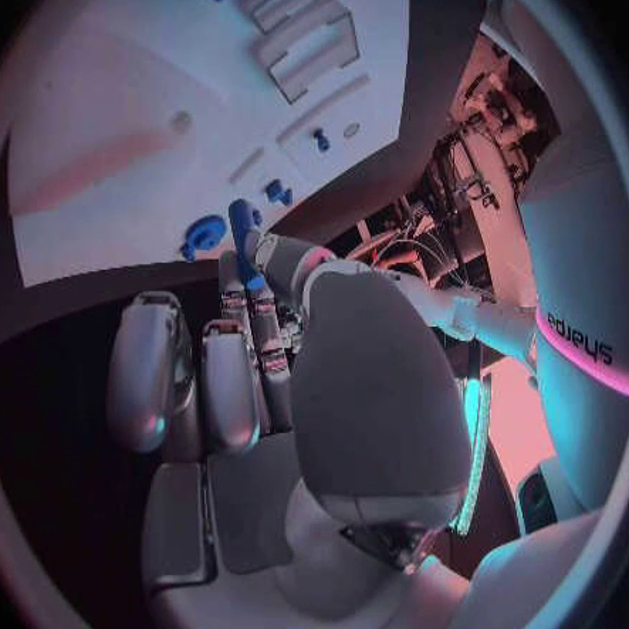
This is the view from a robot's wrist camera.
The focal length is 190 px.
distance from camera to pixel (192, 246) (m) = 0.236
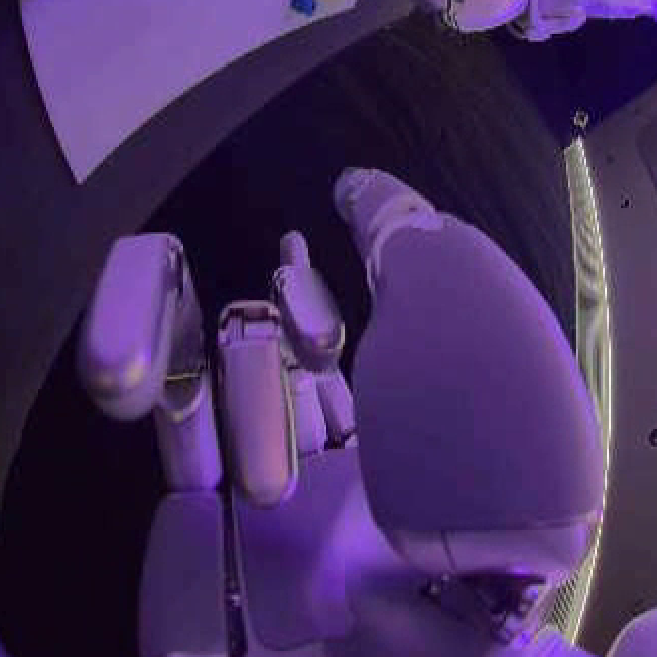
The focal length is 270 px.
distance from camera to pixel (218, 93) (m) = 0.213
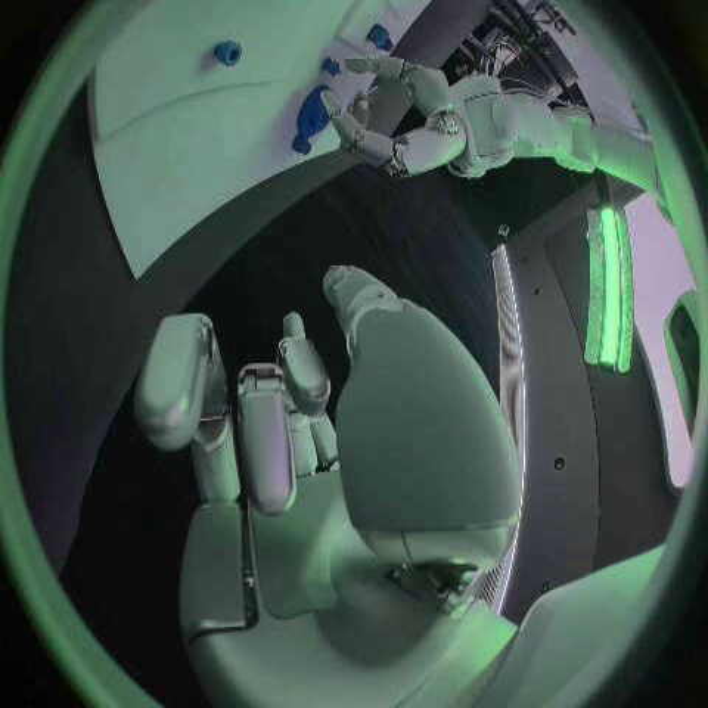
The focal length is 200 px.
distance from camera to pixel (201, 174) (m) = 0.115
